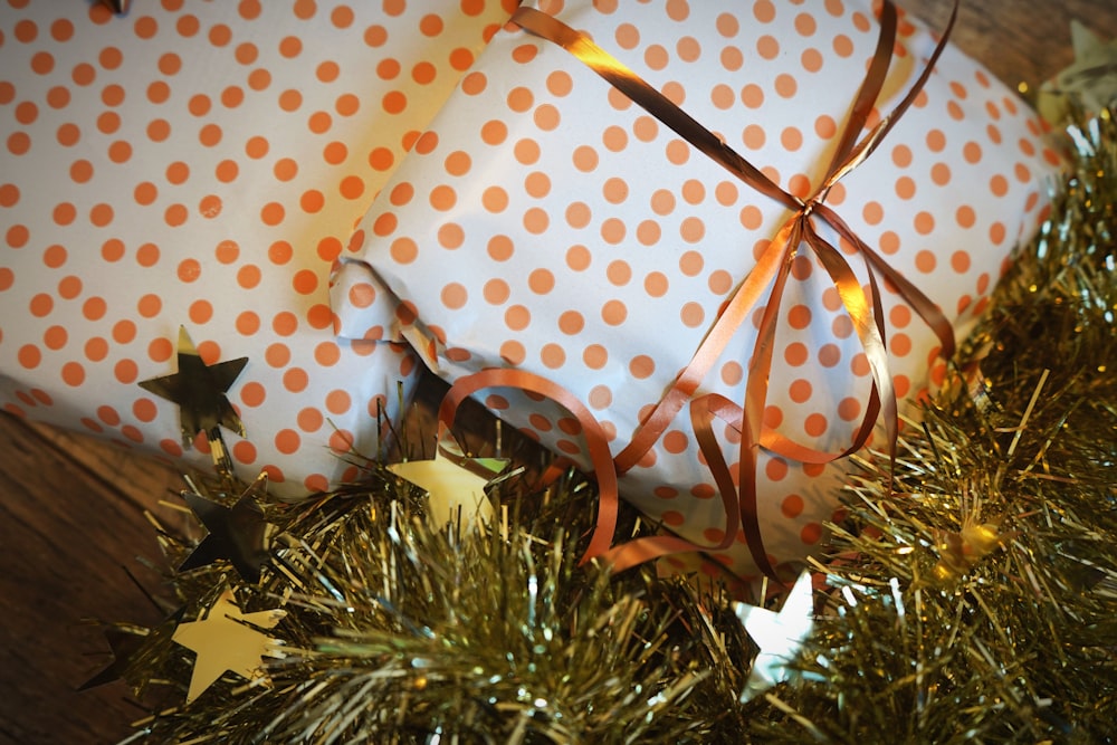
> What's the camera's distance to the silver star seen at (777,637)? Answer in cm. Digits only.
28.2
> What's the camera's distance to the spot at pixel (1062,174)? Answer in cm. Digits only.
33.9
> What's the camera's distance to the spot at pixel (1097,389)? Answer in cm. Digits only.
31.3
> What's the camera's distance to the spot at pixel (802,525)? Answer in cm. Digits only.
32.1
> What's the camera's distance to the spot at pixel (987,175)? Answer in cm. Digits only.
32.5
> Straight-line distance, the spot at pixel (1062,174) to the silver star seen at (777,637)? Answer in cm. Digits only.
18.0
